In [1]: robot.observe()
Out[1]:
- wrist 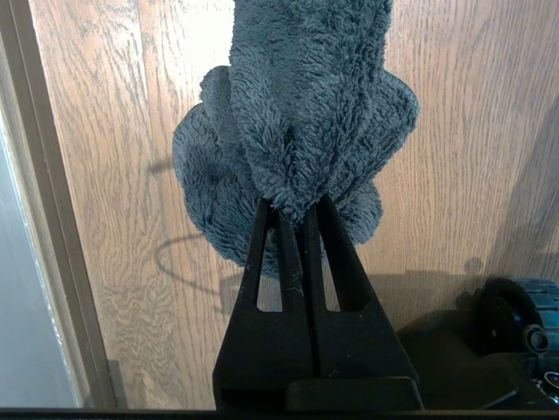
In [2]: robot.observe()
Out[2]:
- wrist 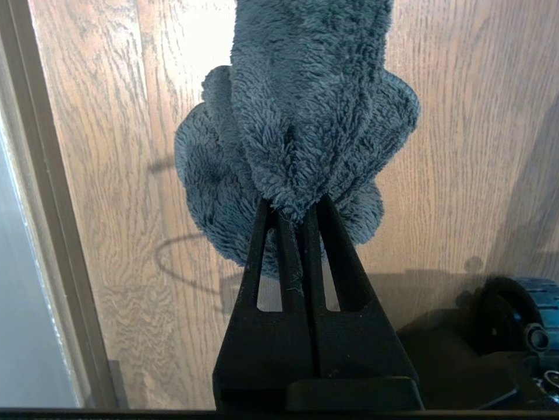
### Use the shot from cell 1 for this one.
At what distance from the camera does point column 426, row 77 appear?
47.1 cm

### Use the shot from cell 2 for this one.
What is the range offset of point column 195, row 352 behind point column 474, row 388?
22.1 cm

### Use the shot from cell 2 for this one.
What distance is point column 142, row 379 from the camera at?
65.7 cm

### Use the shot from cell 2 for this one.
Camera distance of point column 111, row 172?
50.3 cm

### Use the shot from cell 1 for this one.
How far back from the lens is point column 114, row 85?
45.8 cm

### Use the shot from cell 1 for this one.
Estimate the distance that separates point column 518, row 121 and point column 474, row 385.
32.6 cm

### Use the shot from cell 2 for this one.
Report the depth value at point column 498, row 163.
51.8 cm

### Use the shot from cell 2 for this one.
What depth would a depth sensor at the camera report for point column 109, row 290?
57.9 cm

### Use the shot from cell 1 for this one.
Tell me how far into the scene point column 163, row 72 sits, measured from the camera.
45.5 cm

